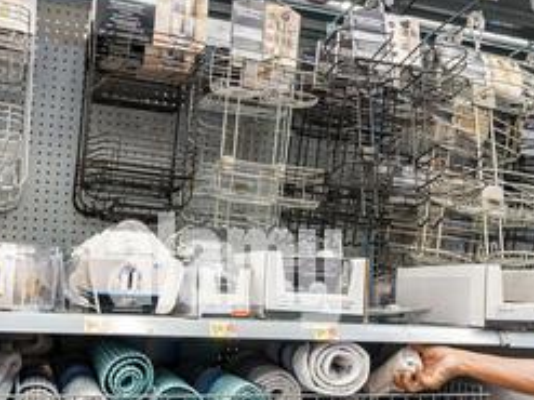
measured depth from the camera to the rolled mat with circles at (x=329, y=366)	1.30 metres
